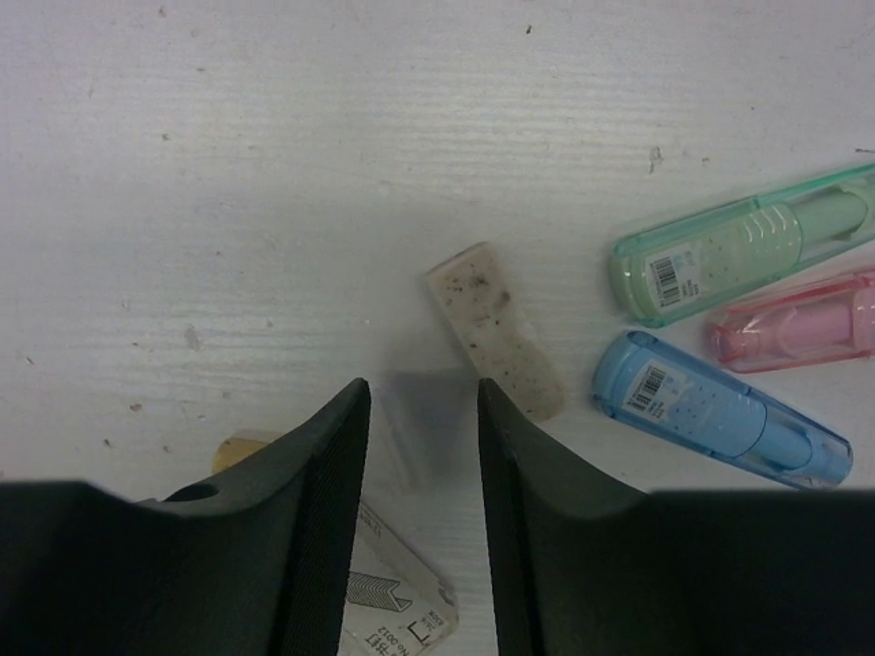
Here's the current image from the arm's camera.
(1) What is the length of the speckled tan eraser at pixel <472, 293> at its widest or tallest, whichever is longer?
(1) 10.9 centimetres
(2) 5.3 centimetres
(3) 1.3 centimetres
(4) 2.6 centimetres
Solution: (2)
(2) How about the highlighter at pixel <651, 386>, does it exceed 5.3 centimetres across?
(1) Yes
(2) No
Solution: (2)
(3) Please report the distance between the lens and the speckled tan eraser at pixel <472, 293>.
(1) 26.0 centimetres
(2) 14.7 centimetres
(3) 8.3 centimetres
Solution: (2)
(4) Tell me how far it is between the speckled tan eraser at pixel <472, 293> and the highlighter at pixel <651, 386>.
(1) 5.7 centimetres
(2) 8.1 centimetres
Solution: (1)
(5) What's the camera's distance to the highlighter at pixel <651, 386>?
(1) 15.0 centimetres
(2) 23.4 centimetres
(3) 56.9 centimetres
(4) 36.5 centimetres
Solution: (1)
(6) How wide does the hand have to open to take the speckled tan eraser at pixel <472, 293>?
(1) 1.9 centimetres
(2) 4.0 centimetres
Solution: (1)
